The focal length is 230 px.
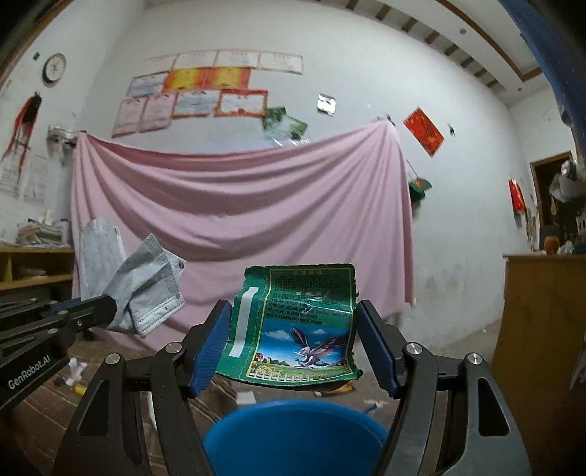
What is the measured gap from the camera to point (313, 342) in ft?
0.337

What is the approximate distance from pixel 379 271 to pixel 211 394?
96.2 cm

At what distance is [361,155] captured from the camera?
1.106 metres

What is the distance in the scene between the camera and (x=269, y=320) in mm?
108

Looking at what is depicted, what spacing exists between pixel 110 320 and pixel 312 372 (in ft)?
0.446

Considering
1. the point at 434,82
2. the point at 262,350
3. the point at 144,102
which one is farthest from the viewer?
the point at 434,82

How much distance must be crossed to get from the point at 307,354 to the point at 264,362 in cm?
2.1

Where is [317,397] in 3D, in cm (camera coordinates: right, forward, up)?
(12.9, 89.9, -73.8)

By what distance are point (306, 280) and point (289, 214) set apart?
35.34 inches

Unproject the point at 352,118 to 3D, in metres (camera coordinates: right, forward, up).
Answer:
(0.365, 1.153, 0.743)

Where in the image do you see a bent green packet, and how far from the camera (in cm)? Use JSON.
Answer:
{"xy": [296, 326], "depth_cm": 10.6}

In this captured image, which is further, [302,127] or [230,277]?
[302,127]

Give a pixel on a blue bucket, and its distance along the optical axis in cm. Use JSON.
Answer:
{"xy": [293, 435], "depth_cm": 30.1}

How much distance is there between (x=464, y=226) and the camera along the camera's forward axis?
51.12 inches

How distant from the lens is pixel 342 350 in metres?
0.100

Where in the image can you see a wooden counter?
(538, 315)

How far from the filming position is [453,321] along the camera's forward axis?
48.92 inches

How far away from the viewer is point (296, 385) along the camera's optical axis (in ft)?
0.295

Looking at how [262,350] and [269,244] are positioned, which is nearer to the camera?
[262,350]

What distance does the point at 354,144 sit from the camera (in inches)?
43.51
